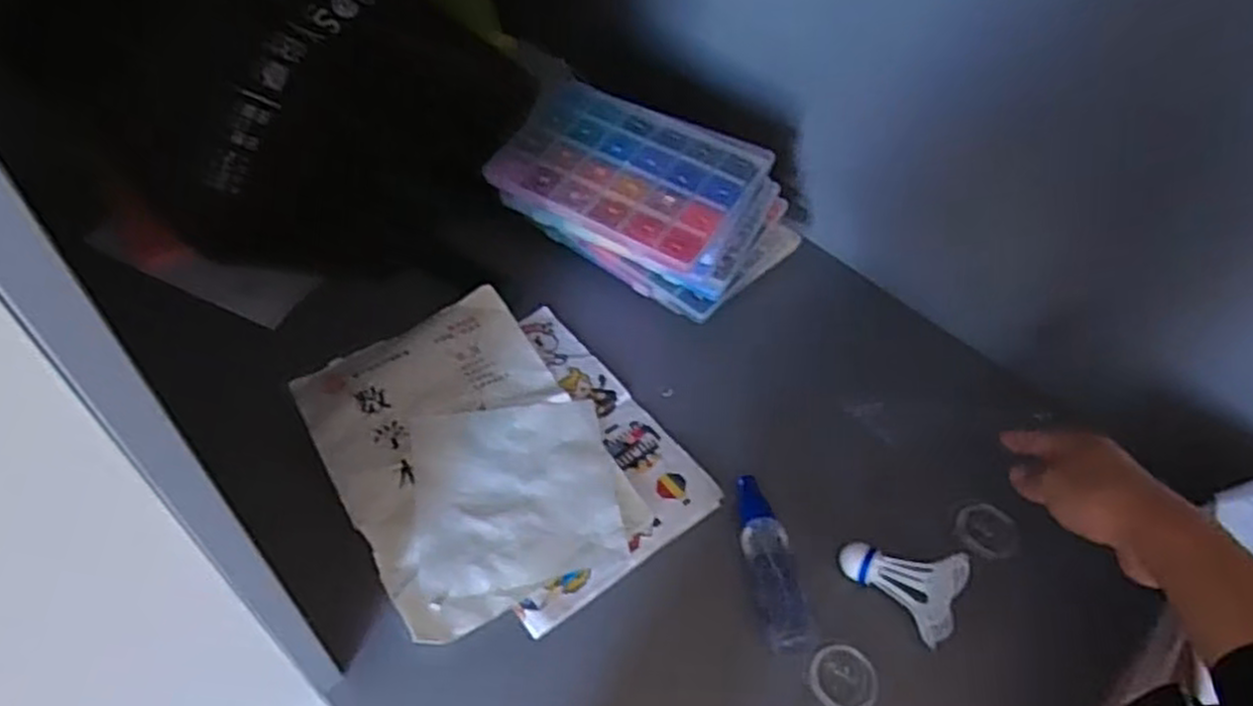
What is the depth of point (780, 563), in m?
0.52
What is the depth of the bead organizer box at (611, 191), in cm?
61.0
